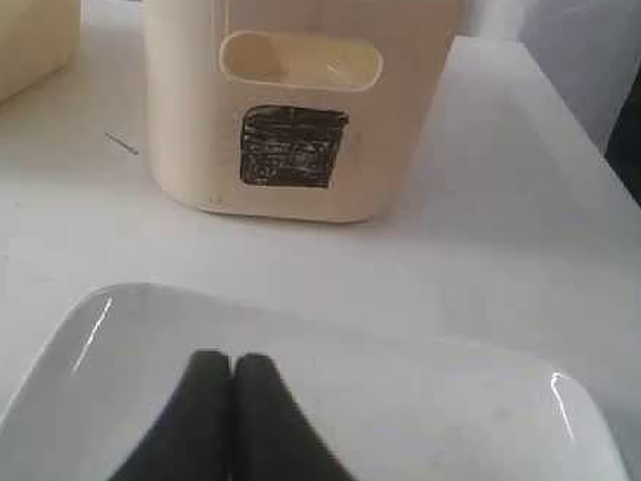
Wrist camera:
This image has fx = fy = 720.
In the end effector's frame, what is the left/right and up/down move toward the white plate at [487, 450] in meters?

right 0.11; down 0.14

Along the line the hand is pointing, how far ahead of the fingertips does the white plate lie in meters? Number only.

0.16

